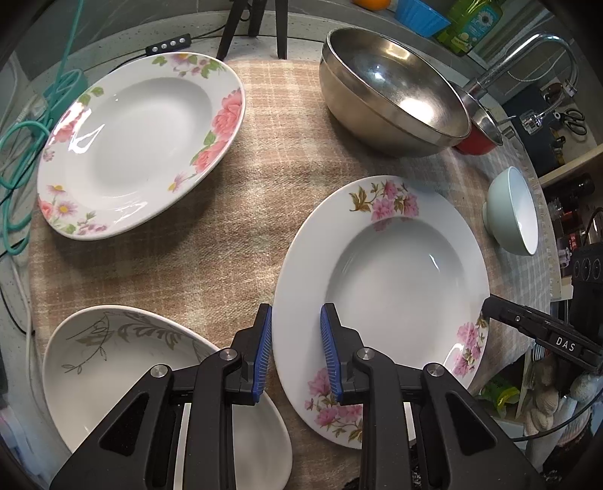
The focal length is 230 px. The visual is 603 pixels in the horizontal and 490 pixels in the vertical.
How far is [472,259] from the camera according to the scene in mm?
166

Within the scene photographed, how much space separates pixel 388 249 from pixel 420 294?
0.05 meters

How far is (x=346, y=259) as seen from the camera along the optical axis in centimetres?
14.1

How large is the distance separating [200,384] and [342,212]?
4.65 inches

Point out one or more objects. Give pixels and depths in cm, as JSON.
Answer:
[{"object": "rose-patterned plate", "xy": [136, 139], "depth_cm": 13.9}, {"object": "large steel bowl", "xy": [396, 87], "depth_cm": 17.9}, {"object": "grey-leaf dish", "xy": [112, 357], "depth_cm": 10.4}, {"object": "red bowl", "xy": [479, 141], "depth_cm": 19.0}, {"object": "checked cloth", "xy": [234, 234], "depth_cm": 14.3}]

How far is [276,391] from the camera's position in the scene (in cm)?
13.0

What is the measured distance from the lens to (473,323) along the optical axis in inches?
6.11

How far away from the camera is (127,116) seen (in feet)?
0.45

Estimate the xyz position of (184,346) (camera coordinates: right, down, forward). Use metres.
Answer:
(-0.064, 0.055, 0.112)

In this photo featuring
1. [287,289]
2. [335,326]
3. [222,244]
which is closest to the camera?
[335,326]

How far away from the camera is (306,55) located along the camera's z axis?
0.25m

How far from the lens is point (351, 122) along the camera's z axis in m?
0.15

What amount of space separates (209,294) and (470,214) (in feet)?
0.90

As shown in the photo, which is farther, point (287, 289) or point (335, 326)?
point (287, 289)

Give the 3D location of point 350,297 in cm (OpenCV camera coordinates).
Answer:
(3.5, 3.1, 14.6)

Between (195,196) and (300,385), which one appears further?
(195,196)

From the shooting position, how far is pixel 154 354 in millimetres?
114

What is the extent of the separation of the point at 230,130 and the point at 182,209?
0.196ft
